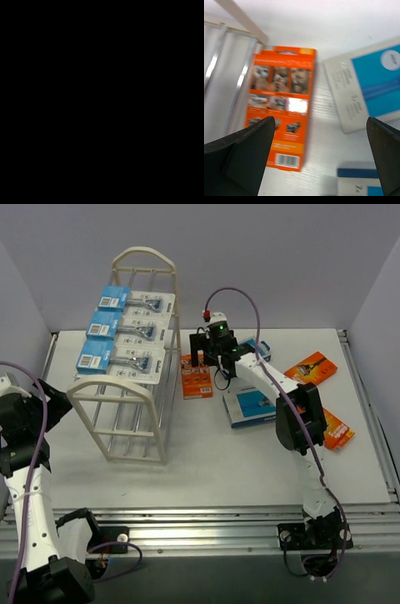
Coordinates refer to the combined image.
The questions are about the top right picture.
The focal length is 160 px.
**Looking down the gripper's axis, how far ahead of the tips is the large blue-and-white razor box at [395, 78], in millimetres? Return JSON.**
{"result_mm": 83}

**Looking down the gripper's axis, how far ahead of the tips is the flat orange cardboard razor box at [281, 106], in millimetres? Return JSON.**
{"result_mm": 67}

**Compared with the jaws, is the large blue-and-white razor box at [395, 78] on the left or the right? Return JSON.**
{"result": "right"}

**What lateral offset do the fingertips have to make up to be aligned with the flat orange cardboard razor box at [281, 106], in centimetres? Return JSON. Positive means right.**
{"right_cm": -5.8}

